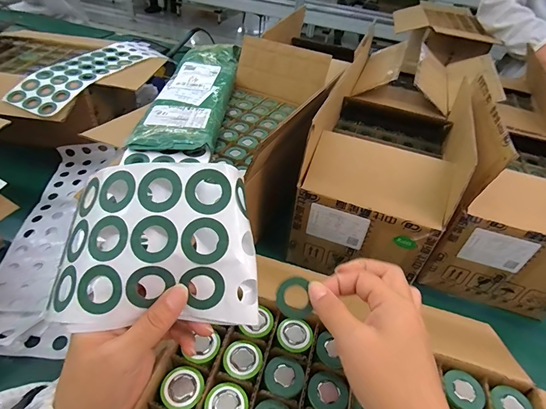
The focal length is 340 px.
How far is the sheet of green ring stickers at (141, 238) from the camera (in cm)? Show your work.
Edges: (47, 304), (258, 304)
Physical size ≈ 15.0 cm
Size in pixels = 258 - 47 = 211 px
Distance = focal length · physical size / size in pixels = 340 · 15.0 / 211 = 24.2 cm
